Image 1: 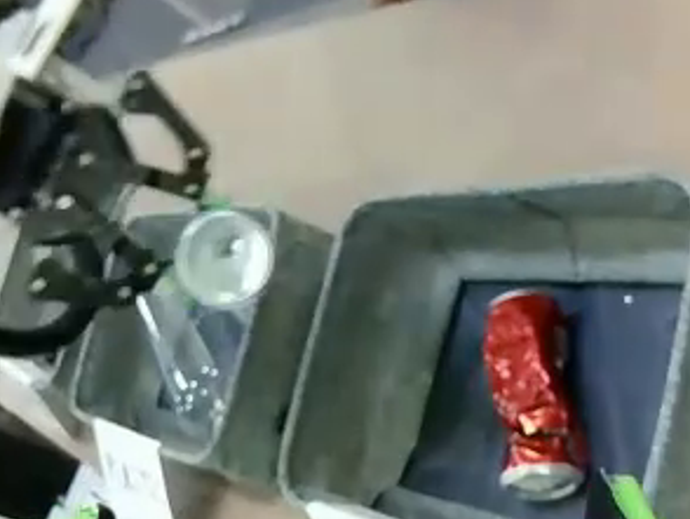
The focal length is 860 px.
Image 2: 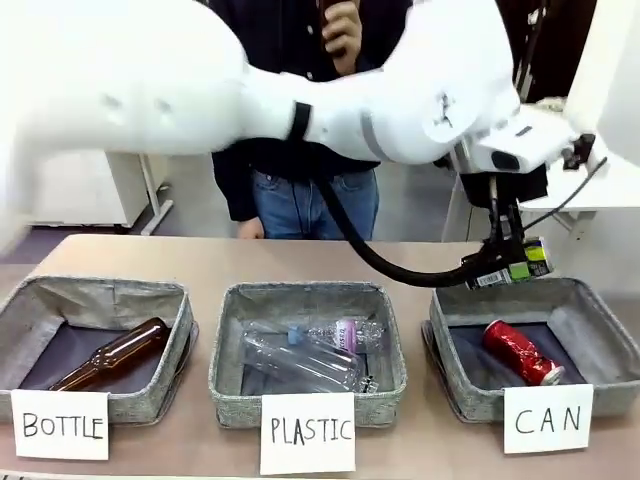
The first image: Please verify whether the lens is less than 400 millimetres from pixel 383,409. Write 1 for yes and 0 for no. 0
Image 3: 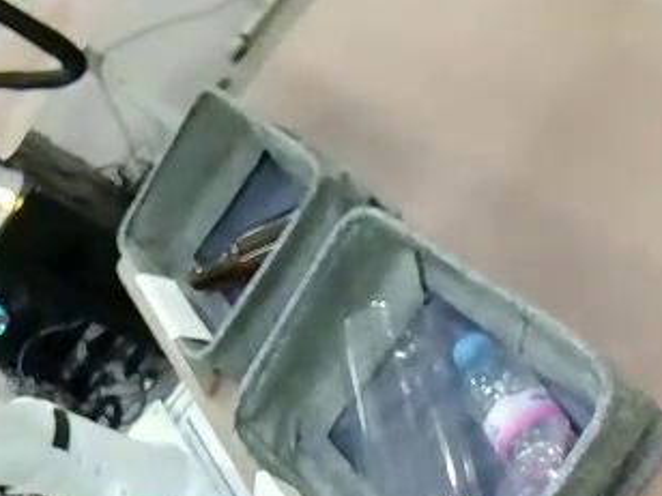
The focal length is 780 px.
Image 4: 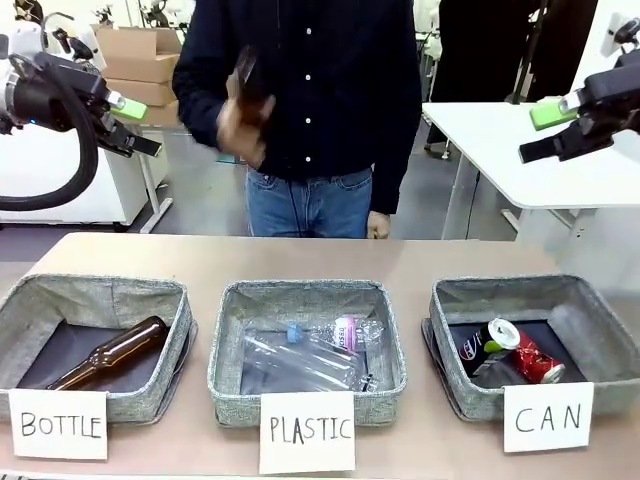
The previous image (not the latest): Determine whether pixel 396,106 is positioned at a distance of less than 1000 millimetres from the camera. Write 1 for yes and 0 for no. 1
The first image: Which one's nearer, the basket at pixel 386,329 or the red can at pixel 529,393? the red can
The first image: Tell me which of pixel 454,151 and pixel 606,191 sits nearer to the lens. pixel 606,191
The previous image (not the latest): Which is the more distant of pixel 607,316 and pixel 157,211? pixel 157,211
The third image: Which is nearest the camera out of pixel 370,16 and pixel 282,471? pixel 282,471
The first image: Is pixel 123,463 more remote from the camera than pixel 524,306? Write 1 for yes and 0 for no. 1
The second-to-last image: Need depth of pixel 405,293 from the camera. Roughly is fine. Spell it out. six hundred forty-eight millimetres
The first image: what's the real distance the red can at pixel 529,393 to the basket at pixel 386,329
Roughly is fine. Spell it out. one hundred fifty-three millimetres
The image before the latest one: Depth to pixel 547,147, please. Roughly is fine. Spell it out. six hundred seventy-seven millimetres
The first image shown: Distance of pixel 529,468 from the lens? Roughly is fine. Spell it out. four hundred eighty-nine millimetres
